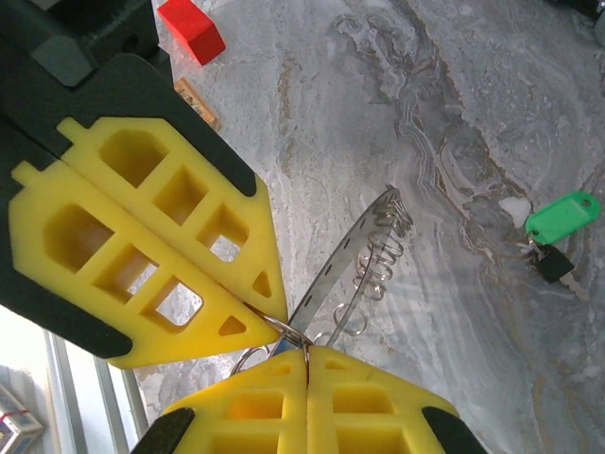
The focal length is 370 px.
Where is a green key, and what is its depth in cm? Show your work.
Pixel: (574, 210)
Edges: (554, 202), (571, 232)
Span in the image = sqrt((571 - 554)**2 + (232 - 202)**2) = 34 px
True span ~ 2.1 cm
Distance from the camera = focal length * true span / span in the image = 370 * 2.1 / 34 = 22.9 cm
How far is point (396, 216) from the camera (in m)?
0.259
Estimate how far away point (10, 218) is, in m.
0.063
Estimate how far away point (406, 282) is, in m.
0.248
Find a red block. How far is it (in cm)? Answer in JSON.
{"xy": [192, 27], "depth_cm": 32.0}
